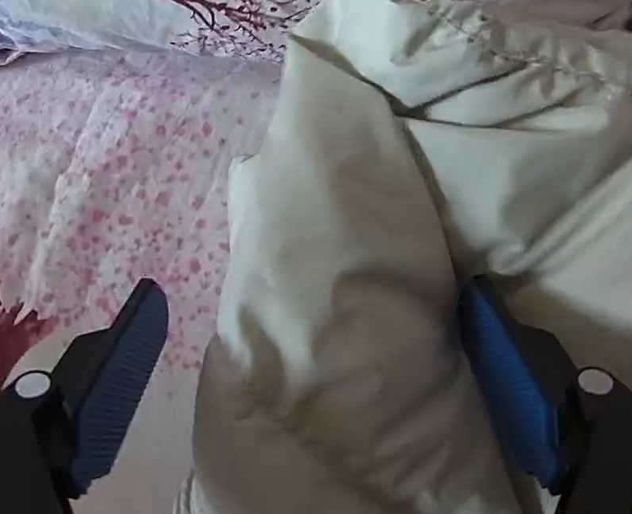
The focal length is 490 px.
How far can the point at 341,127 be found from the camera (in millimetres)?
113

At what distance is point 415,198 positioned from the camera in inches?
4.47

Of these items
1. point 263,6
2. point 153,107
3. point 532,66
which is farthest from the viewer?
point 153,107

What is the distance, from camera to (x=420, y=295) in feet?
0.370

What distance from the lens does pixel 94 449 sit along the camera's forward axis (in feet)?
0.249

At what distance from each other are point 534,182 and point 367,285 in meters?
0.045

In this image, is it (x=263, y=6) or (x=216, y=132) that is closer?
(x=263, y=6)

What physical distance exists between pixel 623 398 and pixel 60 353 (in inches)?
6.77

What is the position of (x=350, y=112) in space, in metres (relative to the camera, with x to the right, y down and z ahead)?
(0.008, -0.034, 0.114)

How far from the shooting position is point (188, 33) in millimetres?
179

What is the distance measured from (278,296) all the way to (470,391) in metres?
0.052

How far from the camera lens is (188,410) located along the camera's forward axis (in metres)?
0.162

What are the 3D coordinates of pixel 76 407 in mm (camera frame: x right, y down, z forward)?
(-40, 27, 74)

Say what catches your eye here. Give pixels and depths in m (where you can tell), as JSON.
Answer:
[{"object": "pink floral bed sheet", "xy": [16, 185], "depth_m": 0.181}, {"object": "puffy beige jacket", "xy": [597, 249]}]

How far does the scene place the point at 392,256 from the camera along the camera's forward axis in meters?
0.109

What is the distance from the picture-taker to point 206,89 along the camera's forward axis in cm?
20.6

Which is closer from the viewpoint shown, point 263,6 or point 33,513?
point 33,513

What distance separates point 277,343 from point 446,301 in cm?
4.2
